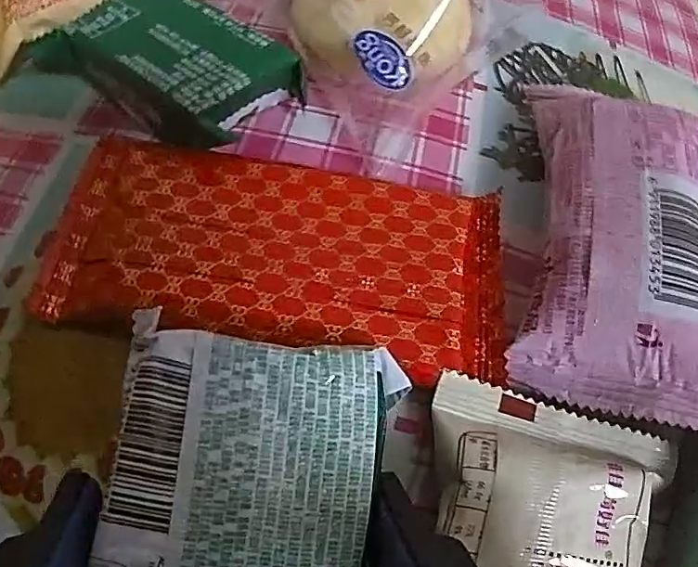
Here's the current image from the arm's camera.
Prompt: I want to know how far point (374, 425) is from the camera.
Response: Depth: 107 mm.

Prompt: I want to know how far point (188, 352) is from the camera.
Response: Depth: 102 mm.

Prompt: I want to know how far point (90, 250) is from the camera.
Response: Depth: 136 mm.

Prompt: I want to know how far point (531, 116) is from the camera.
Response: Depth: 188 mm.

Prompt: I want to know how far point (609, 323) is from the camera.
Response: Depth: 119 mm.

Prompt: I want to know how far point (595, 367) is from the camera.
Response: Depth: 122 mm.

